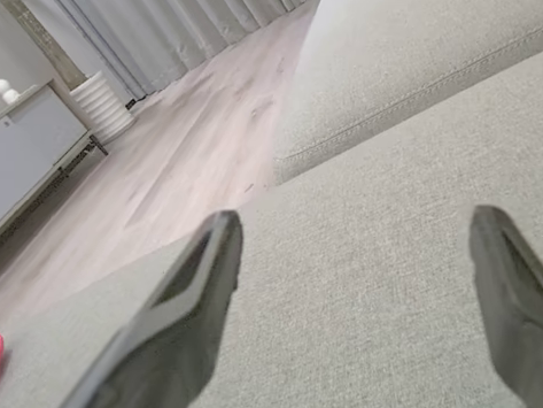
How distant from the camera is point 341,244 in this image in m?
0.330

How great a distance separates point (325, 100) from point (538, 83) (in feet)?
1.119

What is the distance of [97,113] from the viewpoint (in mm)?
3400

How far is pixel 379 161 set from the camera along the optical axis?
0.402 meters

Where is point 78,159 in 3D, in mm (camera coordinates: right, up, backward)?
(-1106, 264, -3445)

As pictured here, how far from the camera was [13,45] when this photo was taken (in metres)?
3.467

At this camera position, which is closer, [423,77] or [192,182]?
[423,77]

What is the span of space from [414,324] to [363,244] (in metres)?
0.077

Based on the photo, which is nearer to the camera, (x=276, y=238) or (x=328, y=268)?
(x=328, y=268)

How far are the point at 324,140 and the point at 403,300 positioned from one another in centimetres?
39.1

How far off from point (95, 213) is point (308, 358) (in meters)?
2.243

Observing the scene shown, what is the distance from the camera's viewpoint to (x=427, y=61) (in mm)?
594

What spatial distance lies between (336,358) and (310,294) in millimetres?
54

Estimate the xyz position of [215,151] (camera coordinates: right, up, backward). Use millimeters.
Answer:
(-202, 196, -2119)

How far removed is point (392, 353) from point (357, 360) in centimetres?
1.8

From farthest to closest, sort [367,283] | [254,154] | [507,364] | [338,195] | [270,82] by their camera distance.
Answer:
1. [270,82]
2. [254,154]
3. [338,195]
4. [367,283]
5. [507,364]

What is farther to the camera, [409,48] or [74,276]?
[74,276]

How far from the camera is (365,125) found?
61.6 cm

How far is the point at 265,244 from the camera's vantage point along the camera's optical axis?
39.6 cm

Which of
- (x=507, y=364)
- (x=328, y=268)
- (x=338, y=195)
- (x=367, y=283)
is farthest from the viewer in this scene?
(x=338, y=195)

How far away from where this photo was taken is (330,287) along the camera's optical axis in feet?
0.997

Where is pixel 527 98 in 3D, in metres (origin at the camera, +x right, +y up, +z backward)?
(0.165, 0.068, -0.345)

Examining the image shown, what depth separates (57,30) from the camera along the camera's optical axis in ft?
12.531
